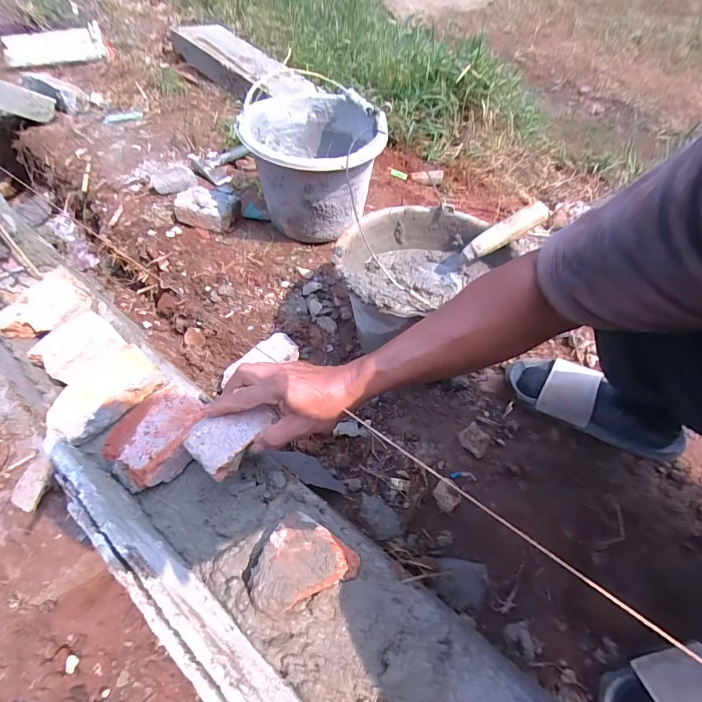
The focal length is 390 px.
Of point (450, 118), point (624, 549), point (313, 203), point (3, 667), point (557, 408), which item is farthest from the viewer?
point (450, 118)

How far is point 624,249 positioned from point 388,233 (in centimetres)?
42.9

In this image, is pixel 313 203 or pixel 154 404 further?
pixel 313 203

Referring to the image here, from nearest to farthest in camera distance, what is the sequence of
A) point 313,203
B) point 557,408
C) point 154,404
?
point 154,404 < point 557,408 < point 313,203

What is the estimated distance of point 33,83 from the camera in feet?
3.83

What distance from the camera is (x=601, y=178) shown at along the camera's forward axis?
1011 mm

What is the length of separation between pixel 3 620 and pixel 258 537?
8.43 inches

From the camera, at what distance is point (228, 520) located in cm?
41.2

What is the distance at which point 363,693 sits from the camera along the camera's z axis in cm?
32.0

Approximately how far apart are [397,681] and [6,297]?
32.36 inches

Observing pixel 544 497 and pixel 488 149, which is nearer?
pixel 544 497

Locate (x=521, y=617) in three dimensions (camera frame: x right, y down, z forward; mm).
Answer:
(206, 321, 466)

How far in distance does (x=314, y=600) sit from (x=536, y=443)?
412mm

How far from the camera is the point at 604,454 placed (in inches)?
23.78

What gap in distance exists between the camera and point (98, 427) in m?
0.46

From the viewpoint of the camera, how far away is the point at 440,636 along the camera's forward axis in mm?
335

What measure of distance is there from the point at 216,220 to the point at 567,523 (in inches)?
31.04

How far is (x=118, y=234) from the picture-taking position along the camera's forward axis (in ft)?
2.62

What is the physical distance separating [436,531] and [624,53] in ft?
7.20

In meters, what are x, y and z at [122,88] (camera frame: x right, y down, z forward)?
(-0.762, -0.877, 1.289)

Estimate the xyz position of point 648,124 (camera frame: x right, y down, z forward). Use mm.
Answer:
(994, -754, 1290)

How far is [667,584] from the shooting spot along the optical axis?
0.48m

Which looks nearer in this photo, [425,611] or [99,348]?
[425,611]
